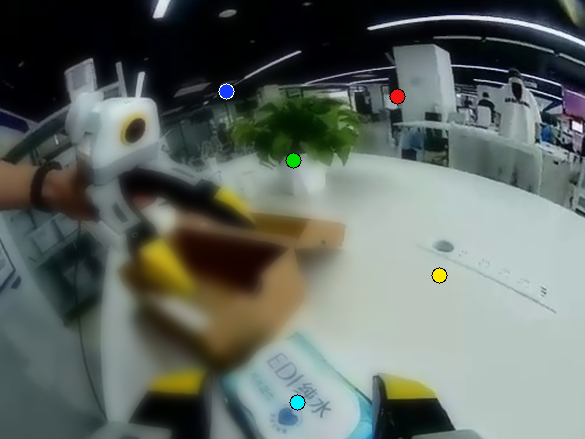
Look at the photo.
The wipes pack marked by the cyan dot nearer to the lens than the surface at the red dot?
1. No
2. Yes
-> 2. Yes
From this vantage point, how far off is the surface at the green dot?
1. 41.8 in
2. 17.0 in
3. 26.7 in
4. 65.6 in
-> 3. 26.7 in
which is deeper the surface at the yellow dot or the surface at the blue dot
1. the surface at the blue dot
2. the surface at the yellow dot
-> 1. the surface at the blue dot
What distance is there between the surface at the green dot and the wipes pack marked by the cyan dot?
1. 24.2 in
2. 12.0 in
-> 1. 24.2 in
